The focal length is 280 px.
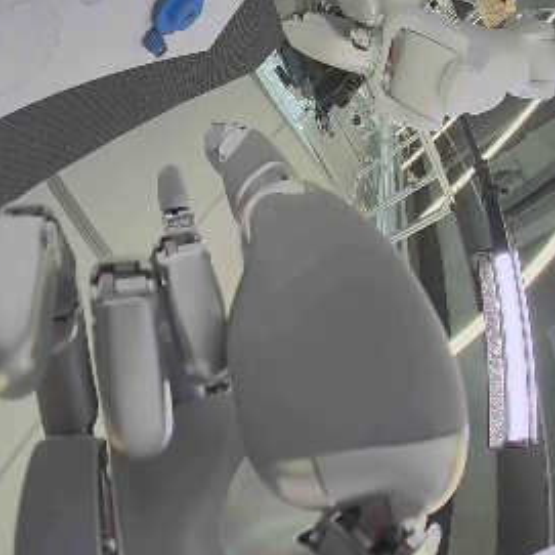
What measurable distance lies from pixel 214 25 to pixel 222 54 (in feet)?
0.459

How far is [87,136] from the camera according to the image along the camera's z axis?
275 mm

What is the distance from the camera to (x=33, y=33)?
0.101 metres

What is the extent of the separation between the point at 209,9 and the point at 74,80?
0.177 m

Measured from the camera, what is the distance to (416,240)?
2499mm

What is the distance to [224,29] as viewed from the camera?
345 mm

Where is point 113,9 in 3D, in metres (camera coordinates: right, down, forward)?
(-0.126, -0.164, 0.145)

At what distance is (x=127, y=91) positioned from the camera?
0.906ft

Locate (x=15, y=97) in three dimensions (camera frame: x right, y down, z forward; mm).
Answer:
(-195, -101, 126)

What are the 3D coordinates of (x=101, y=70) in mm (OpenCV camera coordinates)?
(-168, -155, 196)

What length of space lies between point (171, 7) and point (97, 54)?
0.075 m

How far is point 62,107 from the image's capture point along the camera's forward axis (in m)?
0.191

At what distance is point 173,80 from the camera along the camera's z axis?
14.21 inches

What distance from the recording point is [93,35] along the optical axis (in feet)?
0.494

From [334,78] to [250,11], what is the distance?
4.211 ft

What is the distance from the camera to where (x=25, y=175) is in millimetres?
212
